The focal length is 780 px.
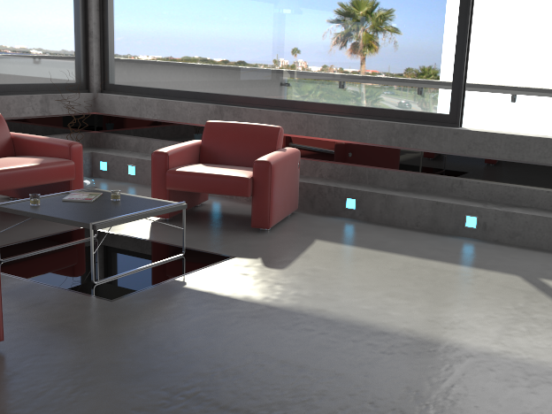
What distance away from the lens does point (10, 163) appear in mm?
7157

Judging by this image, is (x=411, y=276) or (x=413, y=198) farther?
(x=413, y=198)

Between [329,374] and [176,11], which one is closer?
[329,374]

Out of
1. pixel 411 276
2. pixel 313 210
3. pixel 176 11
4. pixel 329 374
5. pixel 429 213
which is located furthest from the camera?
pixel 176 11

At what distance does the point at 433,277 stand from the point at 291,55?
3.66 metres

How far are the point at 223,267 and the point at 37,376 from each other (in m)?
2.23

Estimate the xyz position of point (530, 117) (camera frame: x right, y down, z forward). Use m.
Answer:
(3.15, -1.12, 9.63)

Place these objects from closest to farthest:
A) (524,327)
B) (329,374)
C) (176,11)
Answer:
(329,374) < (524,327) < (176,11)

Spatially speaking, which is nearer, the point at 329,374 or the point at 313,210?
the point at 329,374

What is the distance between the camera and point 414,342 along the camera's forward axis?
4565 millimetres

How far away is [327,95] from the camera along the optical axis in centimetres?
854

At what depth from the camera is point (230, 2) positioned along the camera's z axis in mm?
9004

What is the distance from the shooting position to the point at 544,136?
7288 millimetres

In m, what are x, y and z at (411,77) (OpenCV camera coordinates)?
(1.38, -1.32, 8.00)

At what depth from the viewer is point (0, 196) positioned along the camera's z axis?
830cm

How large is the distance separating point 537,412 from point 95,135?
7582 millimetres

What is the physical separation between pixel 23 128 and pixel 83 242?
10.1 feet

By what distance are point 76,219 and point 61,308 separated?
772 millimetres

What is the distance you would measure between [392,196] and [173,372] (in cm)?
412

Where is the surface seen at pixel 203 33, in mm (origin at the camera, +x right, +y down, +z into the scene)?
(-834, -2001, 9266)

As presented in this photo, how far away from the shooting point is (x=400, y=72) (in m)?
8.06

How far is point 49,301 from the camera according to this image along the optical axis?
5.09 meters

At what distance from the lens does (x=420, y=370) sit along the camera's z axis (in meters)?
4.16
